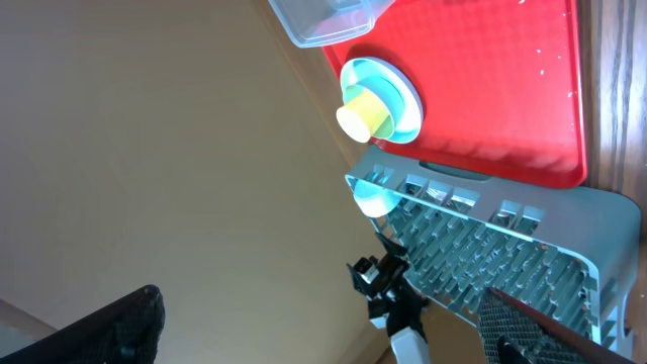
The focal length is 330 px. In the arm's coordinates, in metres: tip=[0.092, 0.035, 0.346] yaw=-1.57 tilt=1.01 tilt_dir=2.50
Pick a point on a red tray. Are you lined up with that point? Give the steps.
Red tray: pixel (483, 52)
Where the gripper would land if lowered straight down: above the image
Gap right in the image ≈ -0.061 m
Gap up in the image ≈ -0.208 m
Image right, in the arm's axes = (cos(yaw), sin(yaw)) = (cos(-1.57), sin(-1.57)) = (0.001, -1.000)
Image up, in the arm's axes = (-sin(yaw), cos(yaw)) = (1.000, 0.001)
Move = gap right × image right + gap up × image up = -0.061 × (0.001, -1.000) + (-0.208) × (1.000, 0.001) = (-0.208, 0.061) m
Goal = tip + move = (0.092, 0.035) + (-0.208, 0.061) = (-0.116, 0.096) m
Distance to move = √((-0.208)² + 0.061²) = 0.217 m
Lined up (within 0.02 m)? 0.217 ≥ 0.02, so no
